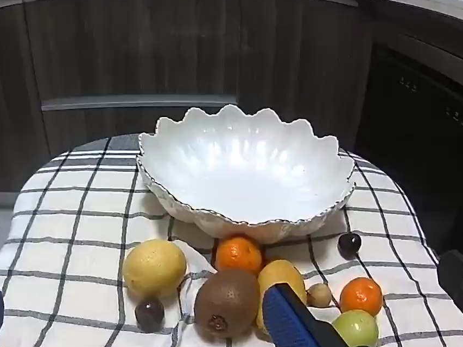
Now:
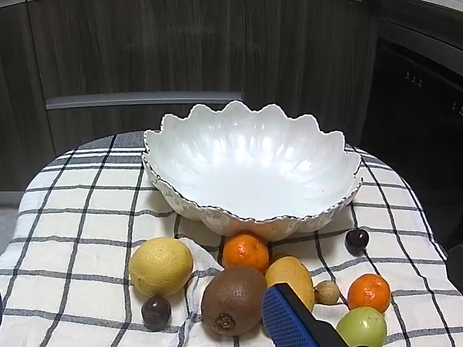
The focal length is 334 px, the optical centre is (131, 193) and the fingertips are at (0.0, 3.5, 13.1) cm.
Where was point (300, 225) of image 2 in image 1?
[293, 229]
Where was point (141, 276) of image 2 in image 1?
[135, 277]
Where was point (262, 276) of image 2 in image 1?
[255, 278]
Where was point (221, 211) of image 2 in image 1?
[214, 214]
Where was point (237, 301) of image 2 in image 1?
[229, 302]
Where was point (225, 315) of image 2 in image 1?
[218, 317]
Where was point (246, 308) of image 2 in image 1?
[239, 310]
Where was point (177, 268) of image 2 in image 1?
[170, 270]
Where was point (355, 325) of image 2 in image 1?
[347, 327]
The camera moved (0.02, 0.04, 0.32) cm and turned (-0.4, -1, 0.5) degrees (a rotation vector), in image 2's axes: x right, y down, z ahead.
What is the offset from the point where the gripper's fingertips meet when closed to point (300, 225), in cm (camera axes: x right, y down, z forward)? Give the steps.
Match in image 1: (293, 229)
Lens distortion: too large to triangulate
Depth by eye ~ 29.8 cm
Right of the camera ~ 16.7 cm
Down from the camera ~ 3.2 cm
From the fingertips = (right, down, depth) - fingertips = (16.7, 3.2, 29.8) - (0.0, 3.5, 13.1) = (16.7, -0.3, 16.7) cm
Between the fingers? no
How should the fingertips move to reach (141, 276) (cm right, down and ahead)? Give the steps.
Match in image 1: (135, 277)
Lens distortion: small
With the camera's turn undone = (135, 277) rotated by (0.4, 1, -0.5) degrees = (142, 274)
Disparity in y = 274 - 276 = -2 px, too small to triangulate
Depth by eye ~ 28.4 cm
Right of the camera ~ 0.9 cm
Down from the camera ~ 7.2 cm
From the fingertips = (right, down, depth) - fingertips = (0.9, 7.2, 28.4) - (0.0, 3.5, 13.1) = (0.9, 3.7, 15.3) cm
Between the fingers? no
